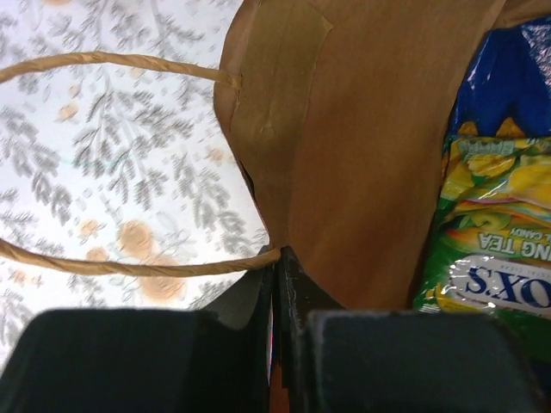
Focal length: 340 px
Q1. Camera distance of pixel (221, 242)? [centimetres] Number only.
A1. 29.3

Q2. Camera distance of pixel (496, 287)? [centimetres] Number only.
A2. 23.2

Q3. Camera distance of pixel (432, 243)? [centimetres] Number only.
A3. 25.3

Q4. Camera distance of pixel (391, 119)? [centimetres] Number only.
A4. 21.9

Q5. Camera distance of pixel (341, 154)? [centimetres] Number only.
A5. 19.9

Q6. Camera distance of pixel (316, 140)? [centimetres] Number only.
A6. 18.2

